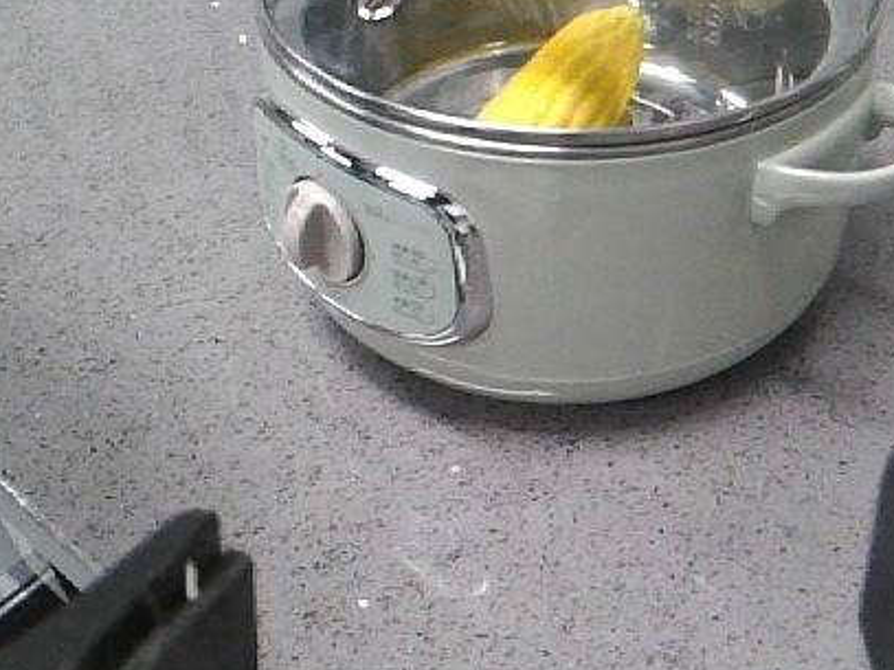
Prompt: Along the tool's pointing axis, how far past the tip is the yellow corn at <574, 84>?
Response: 34.8 cm.

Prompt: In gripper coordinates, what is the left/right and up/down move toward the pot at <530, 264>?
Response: Left 0.5 cm / down 4.9 cm.

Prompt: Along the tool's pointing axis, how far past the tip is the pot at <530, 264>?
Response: 24.1 cm.

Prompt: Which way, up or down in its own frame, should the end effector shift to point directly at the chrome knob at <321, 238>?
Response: Down.

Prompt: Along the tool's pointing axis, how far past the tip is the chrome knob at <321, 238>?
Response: 26.2 cm.

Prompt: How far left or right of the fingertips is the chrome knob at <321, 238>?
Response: Left 7.8 cm.

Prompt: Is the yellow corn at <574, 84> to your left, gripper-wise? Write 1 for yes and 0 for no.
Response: 0

